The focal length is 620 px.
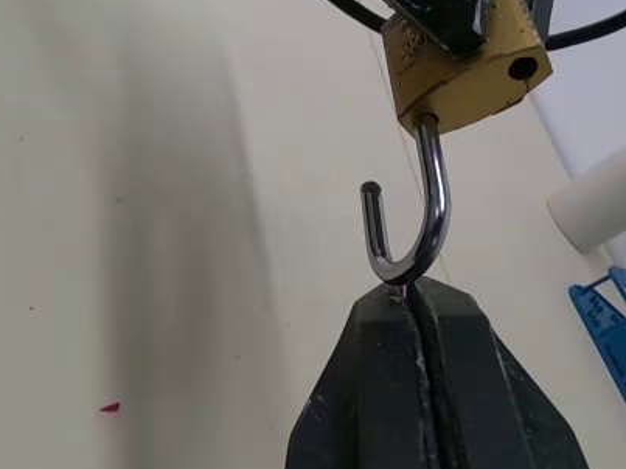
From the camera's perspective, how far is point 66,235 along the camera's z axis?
21.5 cm

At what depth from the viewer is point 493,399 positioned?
6.5cm

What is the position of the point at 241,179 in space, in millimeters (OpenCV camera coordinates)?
(-34, -26, 299)

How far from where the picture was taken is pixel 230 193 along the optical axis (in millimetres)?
287

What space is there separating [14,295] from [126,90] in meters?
0.120

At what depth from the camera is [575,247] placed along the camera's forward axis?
0.644 meters

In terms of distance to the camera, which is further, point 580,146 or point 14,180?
point 580,146

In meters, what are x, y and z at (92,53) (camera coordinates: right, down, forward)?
(-0.096, -0.079, 0.273)

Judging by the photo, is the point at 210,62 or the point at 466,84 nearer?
the point at 466,84

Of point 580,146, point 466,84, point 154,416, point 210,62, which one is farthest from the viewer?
point 580,146

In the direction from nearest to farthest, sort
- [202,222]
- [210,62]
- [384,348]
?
[384,348]
[202,222]
[210,62]

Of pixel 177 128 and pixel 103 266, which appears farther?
pixel 177 128

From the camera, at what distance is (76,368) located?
0.623ft

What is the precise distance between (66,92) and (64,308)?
98mm

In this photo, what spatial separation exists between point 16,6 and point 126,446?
0.185 meters

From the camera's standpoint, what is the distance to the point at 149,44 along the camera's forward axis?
304 millimetres

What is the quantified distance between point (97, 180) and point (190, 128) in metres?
0.067

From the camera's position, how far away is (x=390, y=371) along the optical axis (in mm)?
70

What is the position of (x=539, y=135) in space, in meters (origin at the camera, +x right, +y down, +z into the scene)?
(0.291, -0.126, 0.771)

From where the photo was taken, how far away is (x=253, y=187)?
30.2 centimetres

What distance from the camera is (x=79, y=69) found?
0.864 feet

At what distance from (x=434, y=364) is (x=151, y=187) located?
20.3 centimetres

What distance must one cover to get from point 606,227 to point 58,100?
55.6 cm
